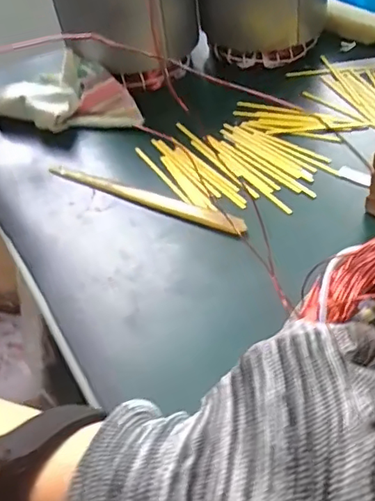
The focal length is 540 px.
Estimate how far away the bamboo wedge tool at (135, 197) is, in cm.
49.9
